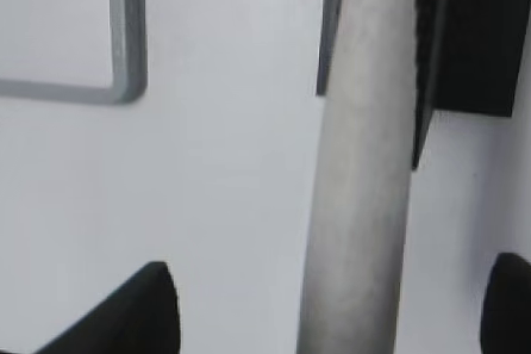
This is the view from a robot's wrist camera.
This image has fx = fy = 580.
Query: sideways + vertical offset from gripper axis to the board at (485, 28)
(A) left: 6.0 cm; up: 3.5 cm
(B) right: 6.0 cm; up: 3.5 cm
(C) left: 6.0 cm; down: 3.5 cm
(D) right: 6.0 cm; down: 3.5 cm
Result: (B) right: 6.0 cm; up: 3.5 cm
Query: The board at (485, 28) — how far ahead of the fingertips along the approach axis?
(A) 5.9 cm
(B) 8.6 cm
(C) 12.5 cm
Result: (C) 12.5 cm
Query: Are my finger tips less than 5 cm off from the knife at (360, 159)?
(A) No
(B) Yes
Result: (B) Yes
